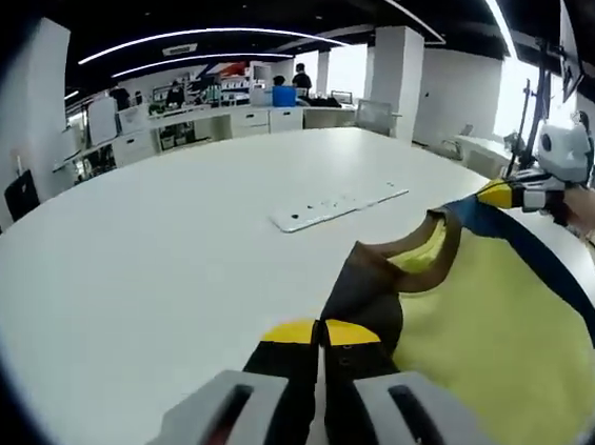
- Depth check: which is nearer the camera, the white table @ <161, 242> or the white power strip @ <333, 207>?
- the white table
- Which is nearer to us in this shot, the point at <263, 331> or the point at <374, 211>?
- the point at <263, 331>
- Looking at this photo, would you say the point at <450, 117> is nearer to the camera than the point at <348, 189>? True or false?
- false
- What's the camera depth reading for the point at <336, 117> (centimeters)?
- about 251.5cm
